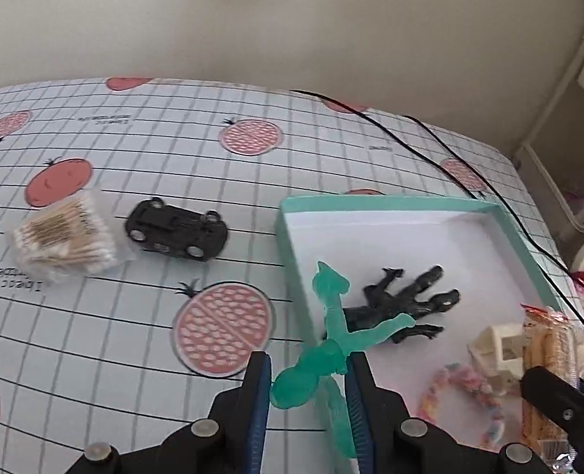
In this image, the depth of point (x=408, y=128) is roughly 44 centimeters.
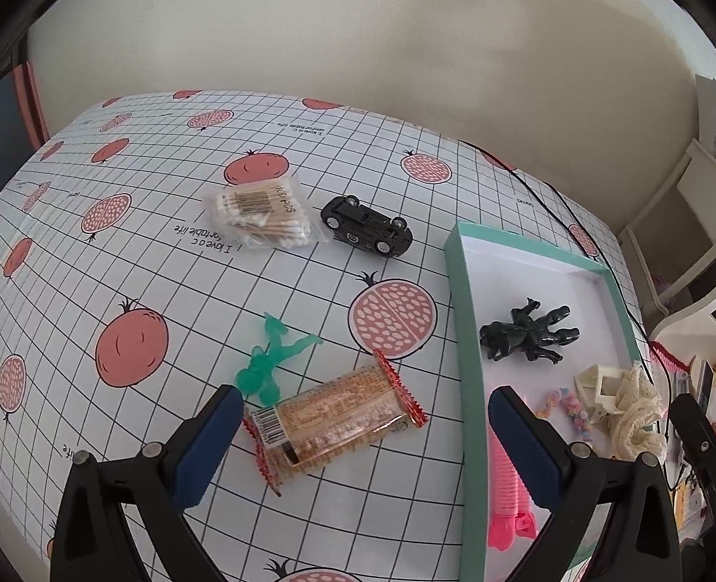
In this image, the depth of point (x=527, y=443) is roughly 7 centimeters.
